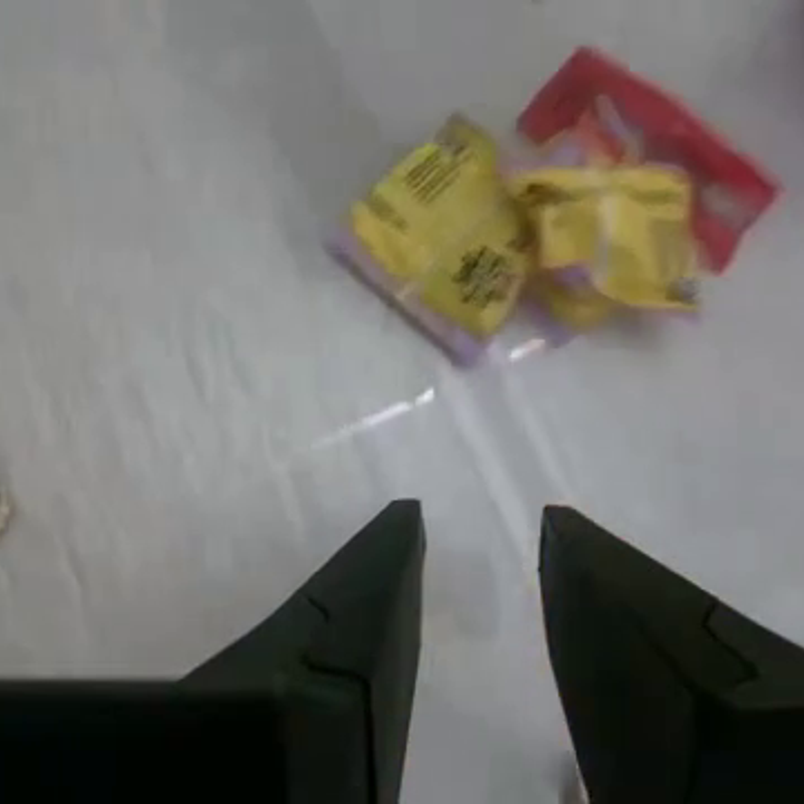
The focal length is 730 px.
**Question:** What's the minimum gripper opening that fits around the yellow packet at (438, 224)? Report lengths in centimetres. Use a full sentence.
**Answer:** The physical width of the yellow packet at (438, 224) comes out to 7.4 centimetres.

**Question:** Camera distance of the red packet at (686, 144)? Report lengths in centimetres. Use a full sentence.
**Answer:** The red packet at (686, 144) lies at roughly 31.6 centimetres from the camera.

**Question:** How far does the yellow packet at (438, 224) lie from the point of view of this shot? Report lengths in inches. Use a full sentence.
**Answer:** The yellow packet at (438, 224) sits 11.5 inches from the camera.

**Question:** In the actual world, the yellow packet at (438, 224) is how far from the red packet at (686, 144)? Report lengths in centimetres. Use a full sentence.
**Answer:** Taking depth into account, the yellow packet at (438, 224) and the red packet at (686, 144) are 11.9 centimetres apart.

